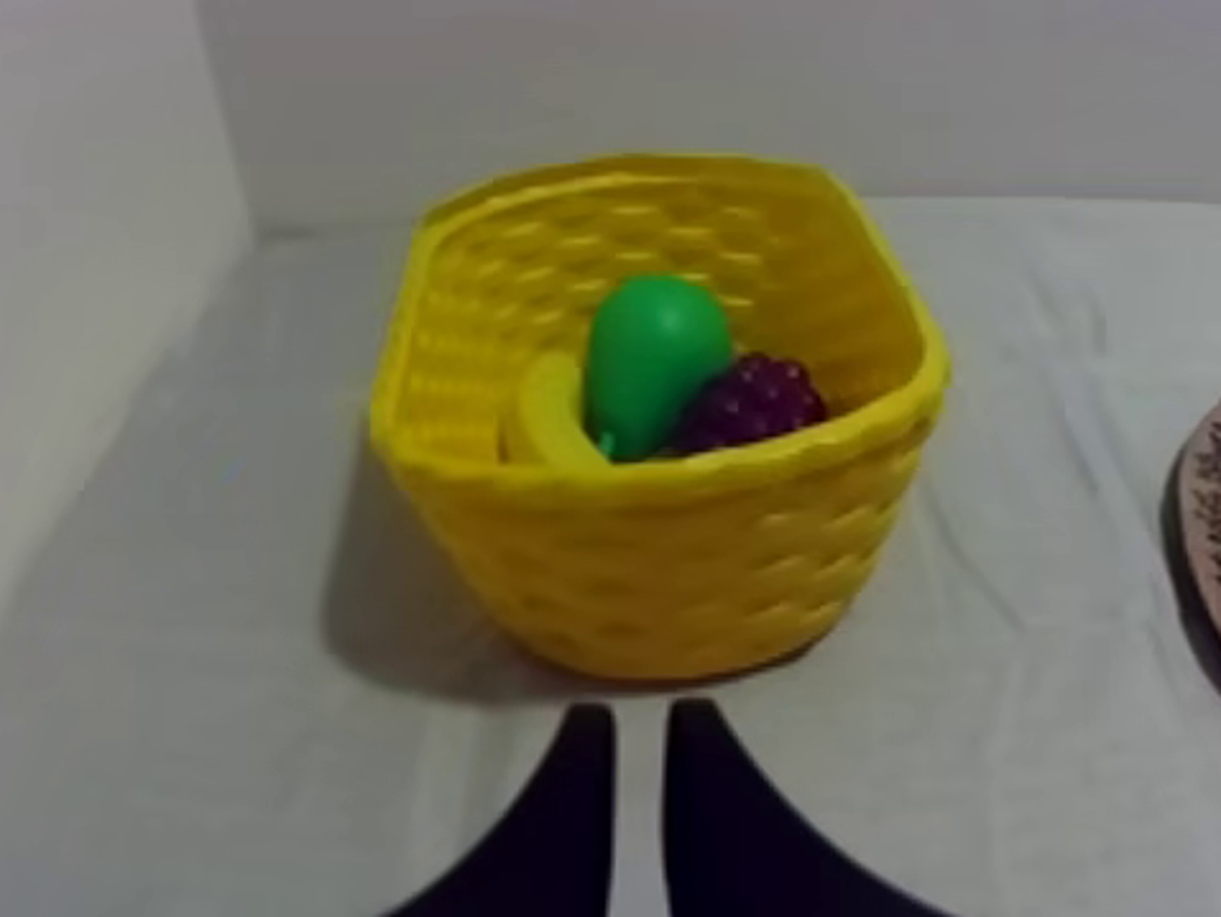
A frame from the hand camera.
Judging by the image, how wide do you think the yellow basket is?
around 6.7 inches
Now find how far the banana @ (545, 417) is from the green pear @ (652, 358).
around 2.0 inches
Tell me which of the yellow basket and the banana sits nearer to the lens.
the yellow basket
